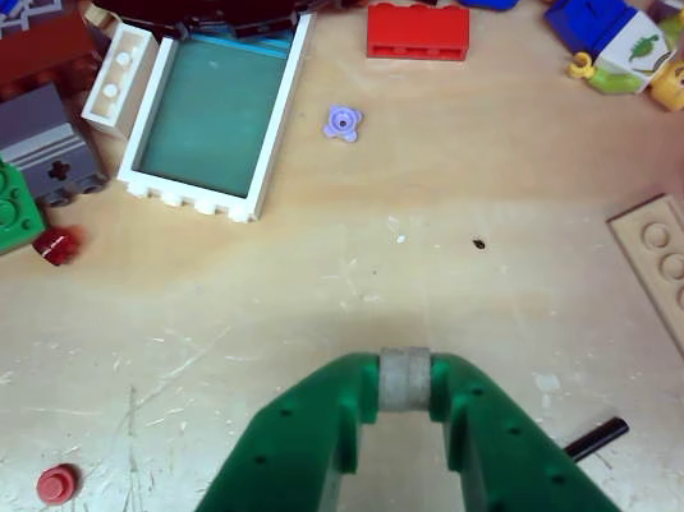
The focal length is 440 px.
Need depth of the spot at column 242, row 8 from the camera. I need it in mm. 140 millimetres
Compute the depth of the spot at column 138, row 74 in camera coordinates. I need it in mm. 143 millimetres
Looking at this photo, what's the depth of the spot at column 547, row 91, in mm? 160 millimetres
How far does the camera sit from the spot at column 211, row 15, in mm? 142 millimetres
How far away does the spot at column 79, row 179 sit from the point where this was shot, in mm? 139 millimetres
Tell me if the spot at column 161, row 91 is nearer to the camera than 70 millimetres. no
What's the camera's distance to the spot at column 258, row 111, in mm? 149 millimetres
